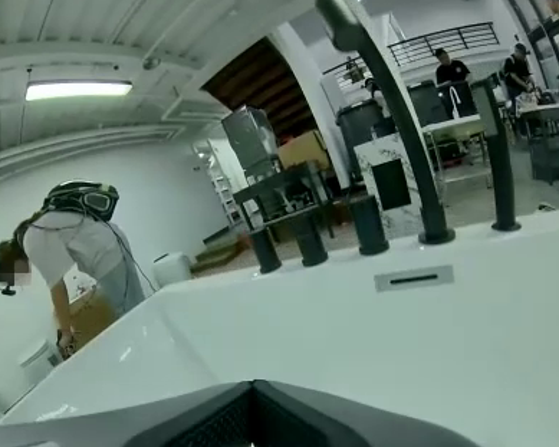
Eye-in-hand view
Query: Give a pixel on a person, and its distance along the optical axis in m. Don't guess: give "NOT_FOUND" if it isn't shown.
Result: (79, 257), 0.86 m
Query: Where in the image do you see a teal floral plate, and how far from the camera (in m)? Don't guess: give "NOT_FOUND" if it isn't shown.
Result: NOT_FOUND
